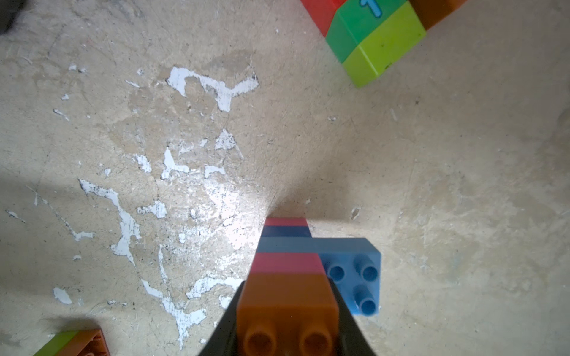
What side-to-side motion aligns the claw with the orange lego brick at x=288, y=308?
Right 1 mm

